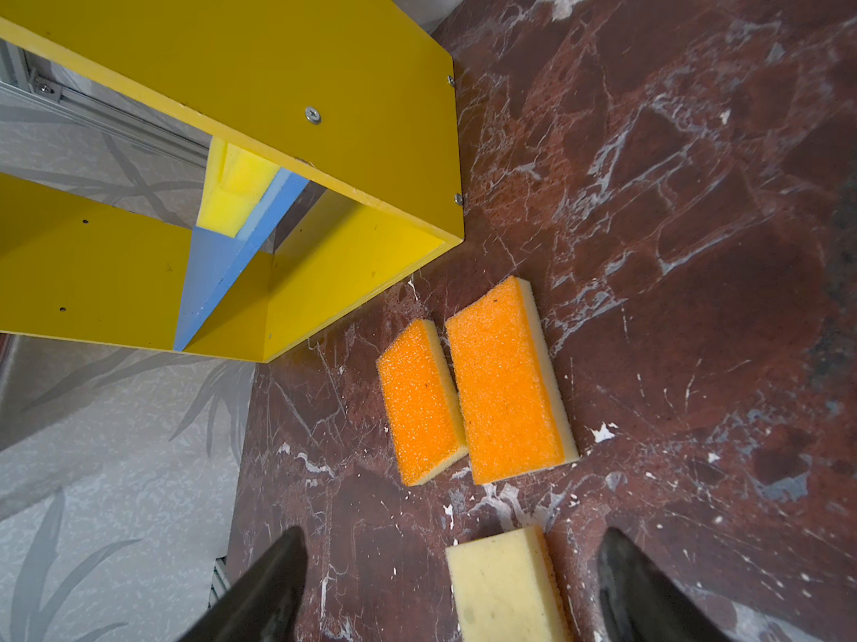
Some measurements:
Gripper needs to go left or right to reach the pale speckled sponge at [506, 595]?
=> I'd say right.
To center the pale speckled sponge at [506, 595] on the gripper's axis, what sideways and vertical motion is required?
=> To center the pale speckled sponge at [506, 595] on the tool axis, the gripper moves 36 millimetres to the right and 135 millimetres down.
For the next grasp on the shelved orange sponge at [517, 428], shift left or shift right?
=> My answer: right.
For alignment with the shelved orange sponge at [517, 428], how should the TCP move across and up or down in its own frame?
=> The gripper should go 46 millimetres to the right and 65 millimetres down.
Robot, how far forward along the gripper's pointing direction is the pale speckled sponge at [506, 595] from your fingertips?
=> I'd say 65 millimetres.
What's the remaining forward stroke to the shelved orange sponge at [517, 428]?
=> 117 millimetres along the approach axis.
